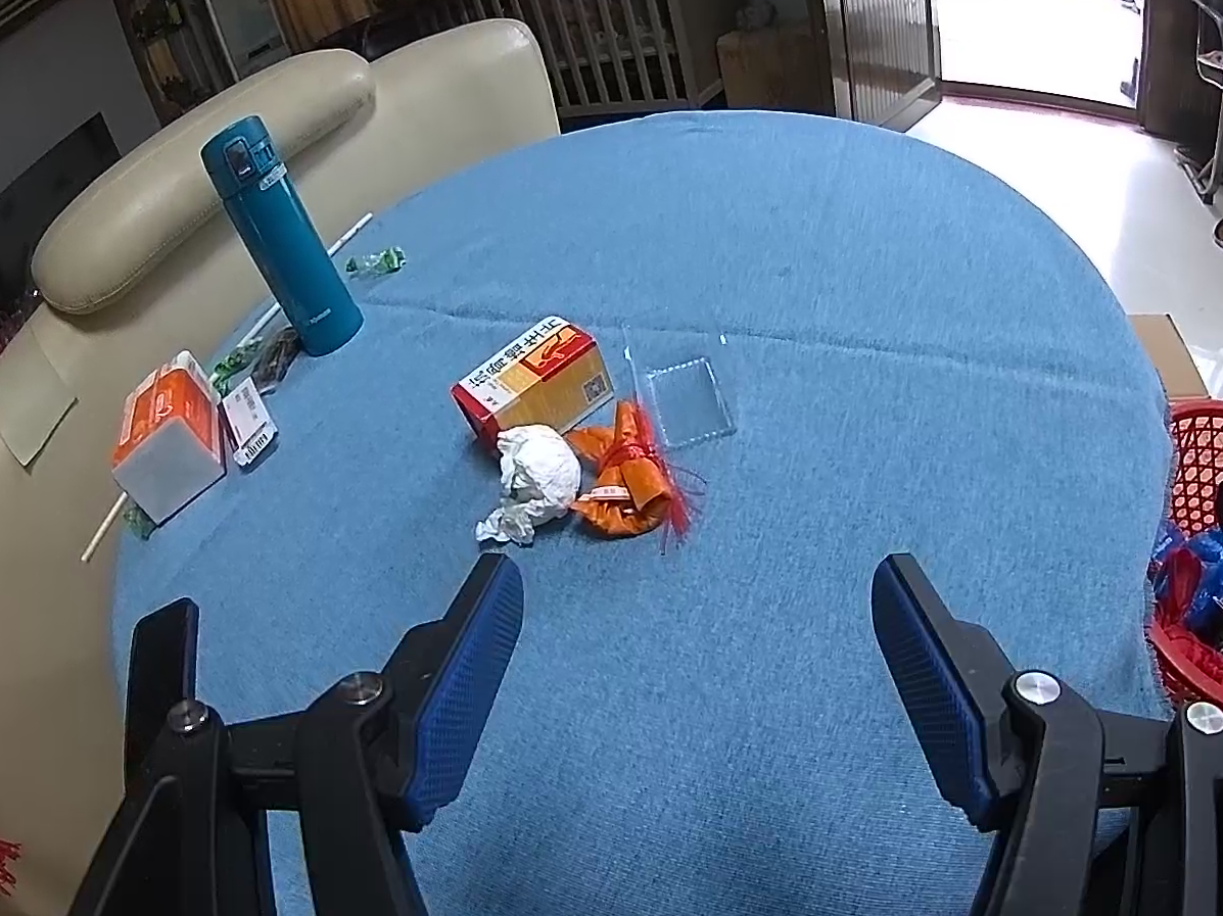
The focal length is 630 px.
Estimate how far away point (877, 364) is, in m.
0.360
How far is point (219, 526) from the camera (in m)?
0.364
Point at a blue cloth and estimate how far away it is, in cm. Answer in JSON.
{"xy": [797, 333], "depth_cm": 39.2}
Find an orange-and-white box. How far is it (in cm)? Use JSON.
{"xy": [169, 436], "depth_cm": 35.7}
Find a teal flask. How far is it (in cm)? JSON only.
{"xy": [280, 233], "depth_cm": 42.3}
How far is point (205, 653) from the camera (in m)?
0.284
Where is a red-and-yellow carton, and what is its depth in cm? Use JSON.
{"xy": [536, 379], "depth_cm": 33.5}
